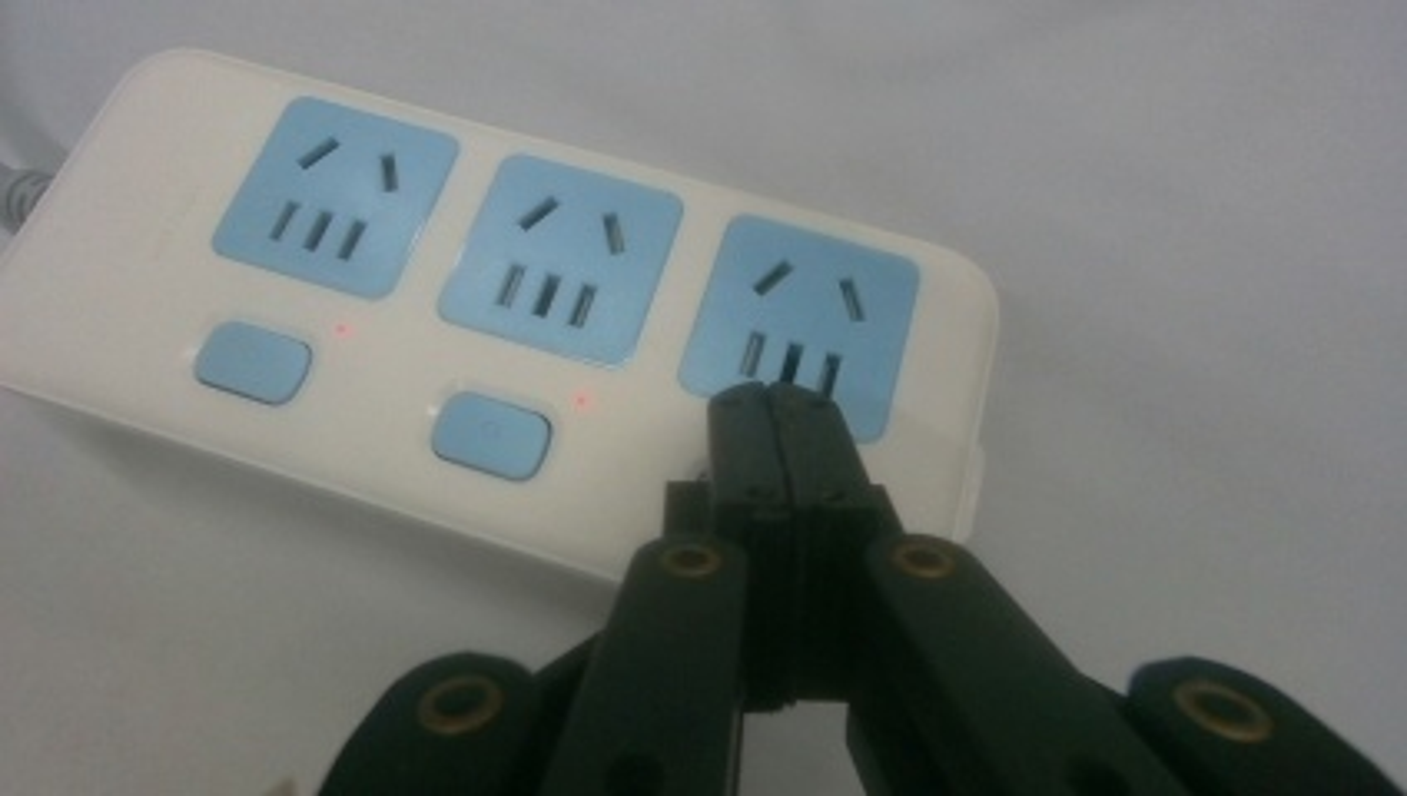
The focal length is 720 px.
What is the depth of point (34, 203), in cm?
13.5
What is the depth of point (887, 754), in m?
0.068
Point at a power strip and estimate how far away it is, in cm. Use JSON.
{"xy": [396, 300], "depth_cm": 12.1}
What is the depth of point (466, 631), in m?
0.133
